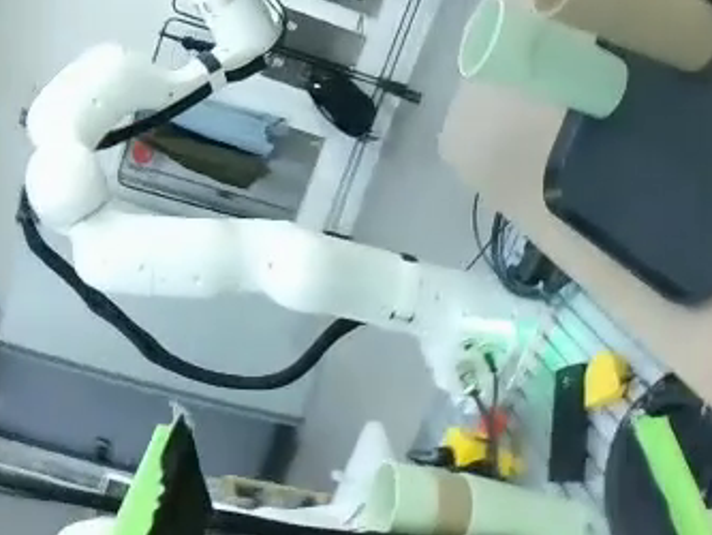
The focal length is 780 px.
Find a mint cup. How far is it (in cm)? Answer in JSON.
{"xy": [522, 50], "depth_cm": 71.0}
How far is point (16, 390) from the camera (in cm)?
454.1
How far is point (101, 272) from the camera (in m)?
0.978
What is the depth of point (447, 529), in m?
0.766
